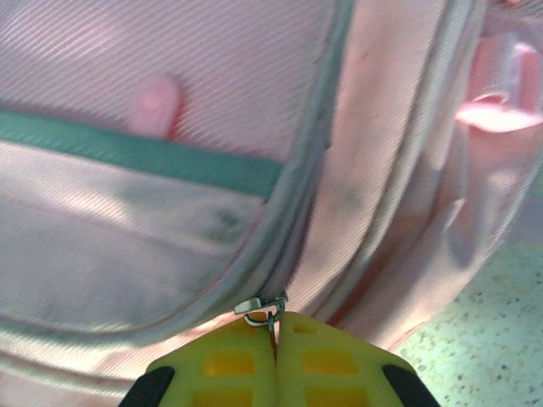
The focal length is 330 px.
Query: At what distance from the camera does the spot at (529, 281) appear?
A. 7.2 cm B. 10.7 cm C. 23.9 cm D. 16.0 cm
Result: D.
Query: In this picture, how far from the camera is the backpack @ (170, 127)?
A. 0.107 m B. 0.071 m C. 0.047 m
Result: A.
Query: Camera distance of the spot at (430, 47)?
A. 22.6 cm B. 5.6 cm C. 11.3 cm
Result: C.
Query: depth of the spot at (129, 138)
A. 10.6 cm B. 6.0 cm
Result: A.
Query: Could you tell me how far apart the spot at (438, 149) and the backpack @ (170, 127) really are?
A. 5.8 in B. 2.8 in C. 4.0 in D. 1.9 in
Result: C.
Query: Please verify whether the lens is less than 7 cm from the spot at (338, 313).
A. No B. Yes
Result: A.
